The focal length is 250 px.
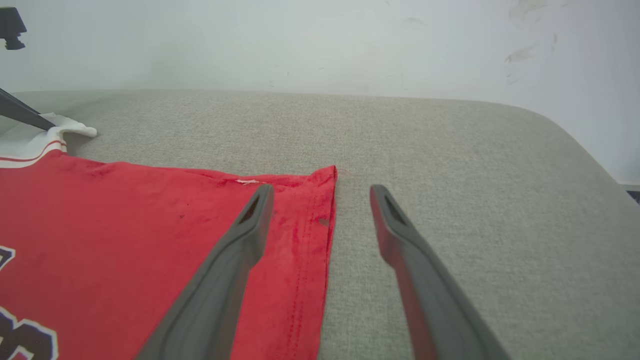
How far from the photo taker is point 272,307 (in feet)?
0.484

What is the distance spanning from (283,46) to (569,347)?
53.7 cm

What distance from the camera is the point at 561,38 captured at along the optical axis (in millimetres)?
404

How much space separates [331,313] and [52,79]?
0.877 meters

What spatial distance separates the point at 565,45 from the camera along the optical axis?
410 millimetres

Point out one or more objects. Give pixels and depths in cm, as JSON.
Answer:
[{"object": "red hem", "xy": [313, 240], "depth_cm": 17.5}, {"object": "wall", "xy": [320, 45], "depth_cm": 46.5}]

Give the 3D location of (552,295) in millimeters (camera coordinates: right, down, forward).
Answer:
(156, 79, 154)

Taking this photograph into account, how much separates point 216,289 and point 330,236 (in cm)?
12.2

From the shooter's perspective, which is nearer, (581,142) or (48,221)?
(48,221)

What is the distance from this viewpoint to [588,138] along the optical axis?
516 millimetres

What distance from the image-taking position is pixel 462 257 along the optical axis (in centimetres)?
17.2

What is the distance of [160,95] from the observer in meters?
0.377

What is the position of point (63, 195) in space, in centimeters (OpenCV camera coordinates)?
(-22.3, 1.7, 20.6)

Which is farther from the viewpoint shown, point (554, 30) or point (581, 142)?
point (581, 142)

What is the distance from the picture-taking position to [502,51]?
1.422 ft

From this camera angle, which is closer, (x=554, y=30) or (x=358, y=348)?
(x=358, y=348)

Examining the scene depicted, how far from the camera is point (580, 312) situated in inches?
5.76

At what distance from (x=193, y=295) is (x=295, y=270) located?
0.107 m
